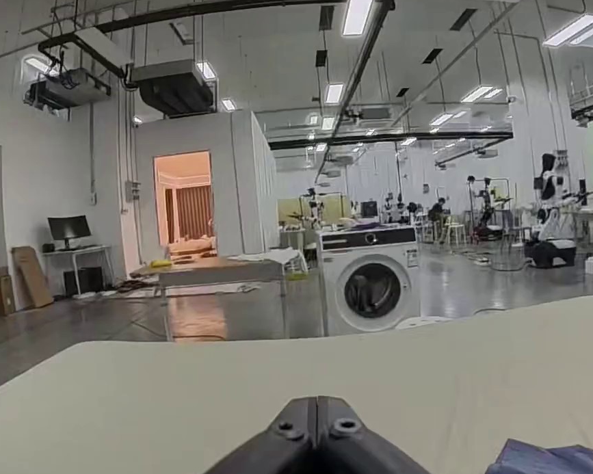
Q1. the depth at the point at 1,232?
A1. 443.4 cm or so.

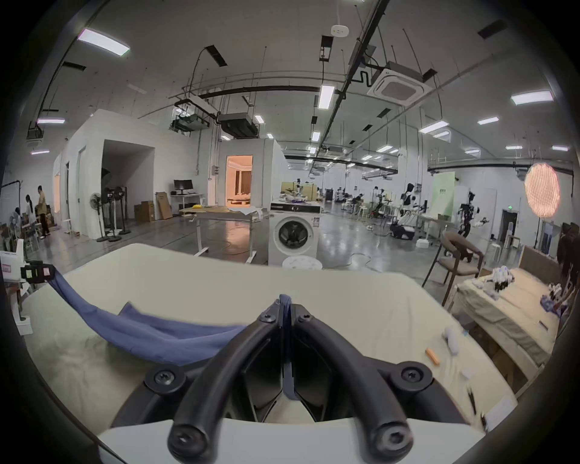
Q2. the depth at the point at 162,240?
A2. 281.6 cm or so.

